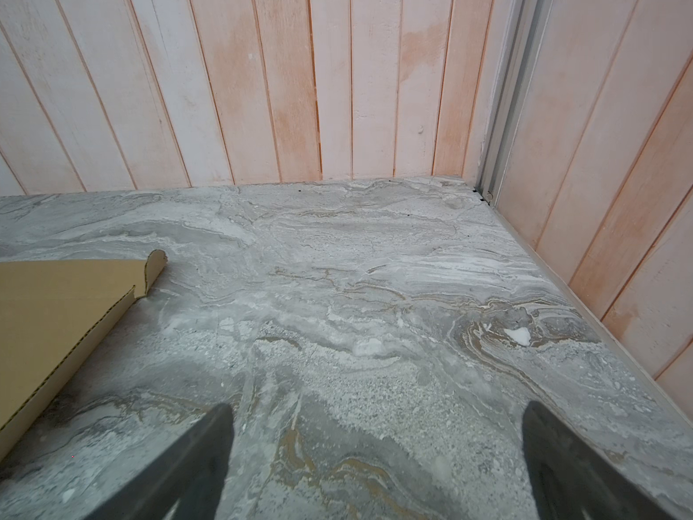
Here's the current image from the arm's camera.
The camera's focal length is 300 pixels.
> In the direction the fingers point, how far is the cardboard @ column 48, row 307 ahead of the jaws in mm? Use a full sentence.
Depth-wise, along the approach, the cardboard @ column 48, row 307 lies in front of the fingers by 156 millimeters.
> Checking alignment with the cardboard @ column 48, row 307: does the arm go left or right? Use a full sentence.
To bring the tool in line with the cardboard @ column 48, row 307, nudge it left.
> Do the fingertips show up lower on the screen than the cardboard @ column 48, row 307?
Yes.
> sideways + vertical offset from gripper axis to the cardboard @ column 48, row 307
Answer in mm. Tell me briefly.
It's 291 millimeters to the left and 76 millimeters down.
